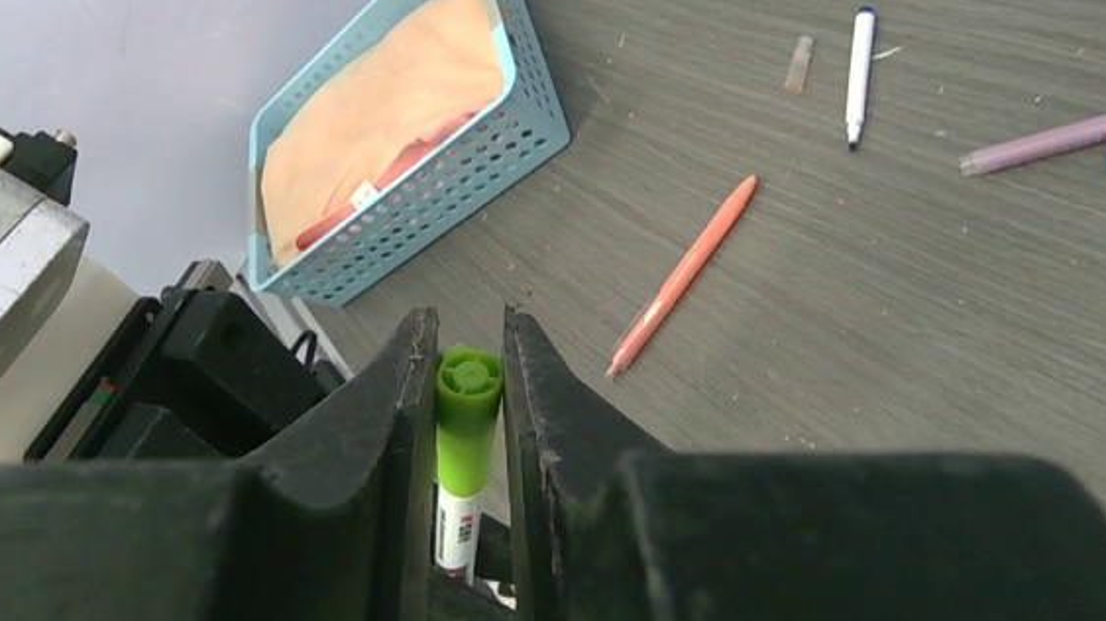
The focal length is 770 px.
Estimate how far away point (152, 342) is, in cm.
18.5
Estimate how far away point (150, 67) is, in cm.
69.5
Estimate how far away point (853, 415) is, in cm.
36.6
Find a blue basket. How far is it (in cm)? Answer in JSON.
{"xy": [519, 130], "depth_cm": 53.3}
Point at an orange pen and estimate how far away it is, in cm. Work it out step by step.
Pixel: (719, 225)
Endpoints: (607, 376), (755, 179)
Size in pixels = √((755 − 607)² + (376 − 179)²) = 246 px
Actual size ≈ 14.3 cm
Distance from the camera = focal length × actual size ÷ size in pixels = 770 × 14.3 ÷ 246 = 44.8 cm
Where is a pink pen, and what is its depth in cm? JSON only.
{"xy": [1087, 132], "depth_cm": 33.4}
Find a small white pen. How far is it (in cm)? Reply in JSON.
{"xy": [865, 22], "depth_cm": 42.5}
